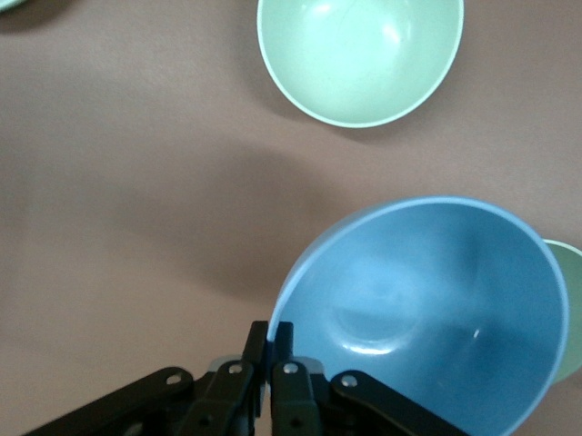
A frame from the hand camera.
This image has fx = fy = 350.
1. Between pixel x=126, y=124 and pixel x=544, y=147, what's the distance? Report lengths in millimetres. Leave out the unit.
357
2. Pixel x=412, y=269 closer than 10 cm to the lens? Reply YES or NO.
NO
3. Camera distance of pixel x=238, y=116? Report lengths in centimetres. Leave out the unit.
30
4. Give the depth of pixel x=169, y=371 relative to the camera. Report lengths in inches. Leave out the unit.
4
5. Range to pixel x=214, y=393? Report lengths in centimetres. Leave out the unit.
10
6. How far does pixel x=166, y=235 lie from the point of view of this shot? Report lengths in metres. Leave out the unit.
0.32
